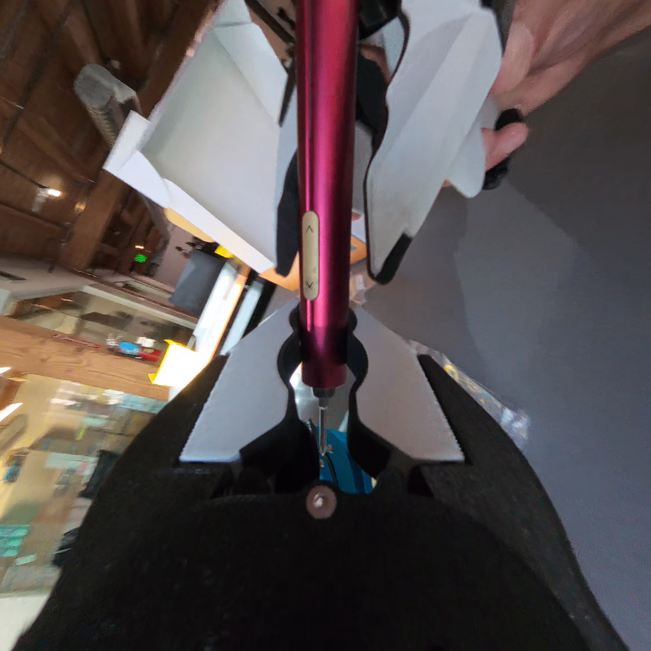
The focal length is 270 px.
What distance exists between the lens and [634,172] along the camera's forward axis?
0.609ft

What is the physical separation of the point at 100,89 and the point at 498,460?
5.033 metres

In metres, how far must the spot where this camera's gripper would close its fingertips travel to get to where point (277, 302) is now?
0.562

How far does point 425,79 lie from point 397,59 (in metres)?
0.051

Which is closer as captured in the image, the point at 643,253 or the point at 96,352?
the point at 643,253

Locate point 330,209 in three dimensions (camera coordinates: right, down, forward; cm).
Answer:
(0.2, -4.0, 9.4)

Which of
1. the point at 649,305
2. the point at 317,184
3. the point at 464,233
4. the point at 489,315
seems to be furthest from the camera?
the point at 464,233

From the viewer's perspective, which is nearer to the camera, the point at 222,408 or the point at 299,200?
the point at 222,408

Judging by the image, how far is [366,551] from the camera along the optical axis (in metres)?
0.045

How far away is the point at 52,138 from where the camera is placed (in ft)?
12.398

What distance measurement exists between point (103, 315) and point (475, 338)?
4948mm

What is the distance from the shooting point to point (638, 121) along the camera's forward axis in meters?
0.194

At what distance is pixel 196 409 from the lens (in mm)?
74

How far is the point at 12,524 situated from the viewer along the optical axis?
3.339 meters

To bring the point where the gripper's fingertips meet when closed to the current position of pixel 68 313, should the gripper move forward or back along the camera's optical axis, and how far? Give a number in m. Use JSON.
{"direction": "forward", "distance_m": 3.625}

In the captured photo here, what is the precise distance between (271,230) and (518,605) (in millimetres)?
630

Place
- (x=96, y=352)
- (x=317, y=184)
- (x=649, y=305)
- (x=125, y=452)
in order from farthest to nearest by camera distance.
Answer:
(x=96, y=352), (x=649, y=305), (x=317, y=184), (x=125, y=452)

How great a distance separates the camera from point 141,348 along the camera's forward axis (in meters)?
2.434

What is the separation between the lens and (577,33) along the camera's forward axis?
12.8 cm

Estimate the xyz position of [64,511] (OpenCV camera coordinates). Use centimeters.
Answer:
(-340.0, 242.2, 356.4)

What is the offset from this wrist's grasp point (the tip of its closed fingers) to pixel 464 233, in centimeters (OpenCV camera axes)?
(14.5, -8.1, 13.3)

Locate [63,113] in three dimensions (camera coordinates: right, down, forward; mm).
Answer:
(-4000, -3248, 4177)

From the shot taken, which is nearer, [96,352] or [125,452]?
[125,452]

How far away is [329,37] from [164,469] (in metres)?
0.122

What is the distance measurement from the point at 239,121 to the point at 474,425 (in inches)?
25.84

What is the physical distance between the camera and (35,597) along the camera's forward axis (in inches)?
137.44

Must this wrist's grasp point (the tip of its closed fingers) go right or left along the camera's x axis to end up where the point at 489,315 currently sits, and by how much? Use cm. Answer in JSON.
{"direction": "right", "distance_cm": 13.8}
